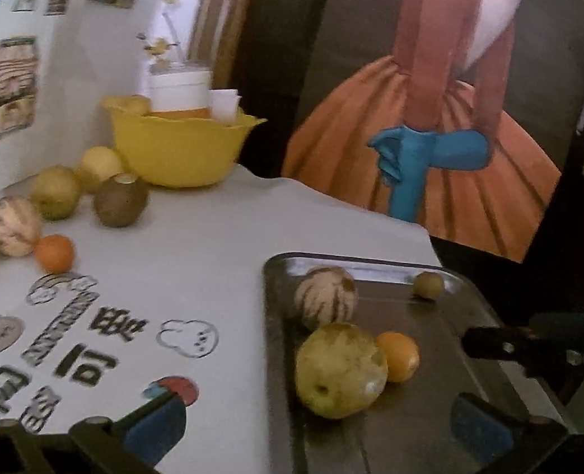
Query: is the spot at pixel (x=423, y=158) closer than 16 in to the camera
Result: no
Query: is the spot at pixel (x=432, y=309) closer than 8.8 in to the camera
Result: no
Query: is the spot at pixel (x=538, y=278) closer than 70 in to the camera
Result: yes
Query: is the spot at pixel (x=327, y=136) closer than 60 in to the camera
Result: yes
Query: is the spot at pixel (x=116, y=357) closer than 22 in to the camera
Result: yes
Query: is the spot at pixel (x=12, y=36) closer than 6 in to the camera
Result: no
